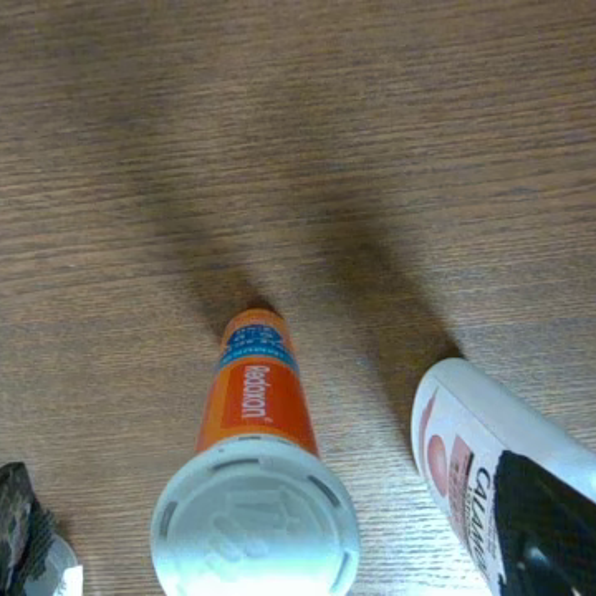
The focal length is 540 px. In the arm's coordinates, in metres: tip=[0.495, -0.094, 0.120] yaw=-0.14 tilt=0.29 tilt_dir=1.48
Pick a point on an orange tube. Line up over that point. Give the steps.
Orange tube: at (255, 404)
Spot straight below the gripper: (240, 493)
Gap right in the picture: about 0.002 m
Gap up in the picture: about 0.011 m
Picture right, in the arm's axes = (cos(yaw), sin(yaw)) = (cos(-0.14), sin(-0.14)) = (0.990, -0.140)
Picture up, in the arm's axes = (-sin(yaw), cos(yaw)) = (0.140, 0.990)
Move = gap right * picture right + gap up * picture up = 0.002 * (0.990, -0.140) + 0.011 * (0.140, 0.990) = (0.004, 0.011) m
Target = tip + move = (0.495, -0.094) + (0.004, 0.011) = (0.499, -0.083) m
Distance to move = sqrt(0.004^2 + 0.011^2) = 0.012 m
Lined up already (within 0.02 m)? 0.012 < 0.02, so yes
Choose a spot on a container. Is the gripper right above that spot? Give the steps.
Container: at (255, 519)
Spot straight below the gripper: (240, 493)
Gap right in the picture: about 0.003 m
Gap up in the picture: about 0.002 m
Picture right, in the arm's axes = (cos(yaw), sin(yaw)) = (cos(-0.14), sin(-0.14)) = (0.990, -0.140)
Picture up, in the arm's axes = (-sin(yaw), cos(yaw)) = (0.140, 0.990)
Move = gap right * picture right + gap up * picture up = 0.003 * (0.990, -0.140) + 0.002 * (0.140, 0.990) = (0.003, 0.002) m
Target = tip + move = (0.495, -0.094) + (0.003, 0.002) = (0.498, -0.092) m
Distance to move = sqrt(0.003^2 + 0.002^2) = 0.004 m
Lined up (within 0.02 m)? 0.004 < 0.02, so yes
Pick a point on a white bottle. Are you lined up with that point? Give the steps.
White bottle: at (472, 421)
Spot straight below the gripper: (240, 493)
Gap right in the picture: about 0.071 m
Gap up in the picture: about -0.014 m (as if seen from straight overhead; perspective puts the point's pixel above the landing spot)
Picture right, in the arm's axes = (cos(yaw), sin(yaw)) = (cos(-0.14), sin(-0.14)) = (0.990, -0.140)
Picture up, in the arm's axes = (-sin(yaw), cos(yaw)) = (0.140, 0.990)
Move = gap right * picture right + gap up * picture up = 0.071 * (0.990, -0.140) + (-0.014) * (0.140, 0.990) = (0.068, -0.024) m
Target = tip + move = (0.495, -0.094) + (0.068, -0.024) = (0.563, -0.118) m
Distance to move = sqrt(0.068^2 + (-0.024)^2) = 0.072 m
Lined up (within 0.02 m)? 0.072 >= 0.02, so no
